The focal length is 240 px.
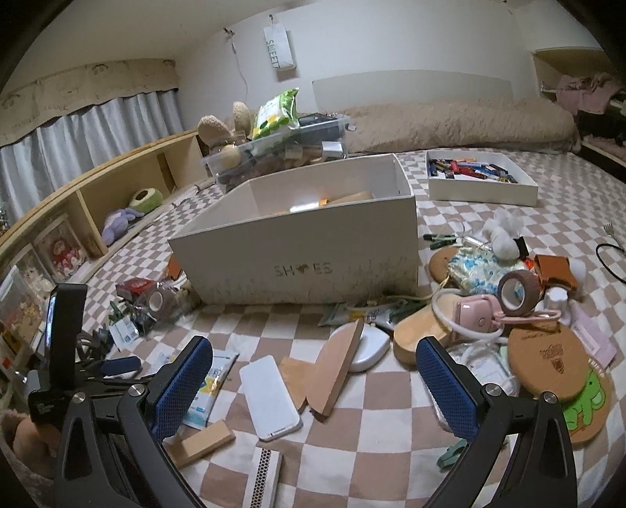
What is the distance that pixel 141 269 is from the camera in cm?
47.8

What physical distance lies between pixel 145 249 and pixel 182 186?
73.8 cm

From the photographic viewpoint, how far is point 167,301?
29.6cm

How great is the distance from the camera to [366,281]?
0.809 feet

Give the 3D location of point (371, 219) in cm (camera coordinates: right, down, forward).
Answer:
(5.0, -4.4, 20.7)

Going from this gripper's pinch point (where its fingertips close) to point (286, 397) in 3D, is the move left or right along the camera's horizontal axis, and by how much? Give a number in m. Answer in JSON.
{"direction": "left", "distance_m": 0.025}

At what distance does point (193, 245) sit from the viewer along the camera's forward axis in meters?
0.273

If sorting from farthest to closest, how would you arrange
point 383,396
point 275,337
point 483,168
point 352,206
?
point 483,168
point 275,337
point 352,206
point 383,396

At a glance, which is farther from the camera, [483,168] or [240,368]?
[483,168]

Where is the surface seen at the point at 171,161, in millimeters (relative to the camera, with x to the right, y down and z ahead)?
(-783, -586, 1057)

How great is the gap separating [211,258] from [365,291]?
18.6 centimetres

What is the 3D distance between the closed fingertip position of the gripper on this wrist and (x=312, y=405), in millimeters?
83

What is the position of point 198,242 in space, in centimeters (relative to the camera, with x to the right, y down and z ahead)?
(-14.1, -3.1, 26.8)

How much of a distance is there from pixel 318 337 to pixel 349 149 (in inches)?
35.30

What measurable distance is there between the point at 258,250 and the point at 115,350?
287mm

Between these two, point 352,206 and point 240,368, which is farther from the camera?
point 240,368

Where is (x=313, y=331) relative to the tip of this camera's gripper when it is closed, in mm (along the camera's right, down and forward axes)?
(-2, 31, 127)

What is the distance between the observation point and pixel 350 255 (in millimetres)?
233

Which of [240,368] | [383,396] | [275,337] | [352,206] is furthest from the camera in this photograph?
[275,337]

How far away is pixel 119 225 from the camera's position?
65.6cm

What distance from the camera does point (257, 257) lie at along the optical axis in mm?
260

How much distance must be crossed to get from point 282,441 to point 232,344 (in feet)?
0.440

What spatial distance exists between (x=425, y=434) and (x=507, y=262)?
0.221 m

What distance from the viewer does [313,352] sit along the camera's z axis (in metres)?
0.232

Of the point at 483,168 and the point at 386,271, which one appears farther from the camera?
the point at 483,168

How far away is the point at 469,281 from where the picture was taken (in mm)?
216

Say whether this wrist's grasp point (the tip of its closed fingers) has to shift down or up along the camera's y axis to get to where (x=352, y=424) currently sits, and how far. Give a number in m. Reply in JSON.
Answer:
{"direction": "down", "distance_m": 0.084}
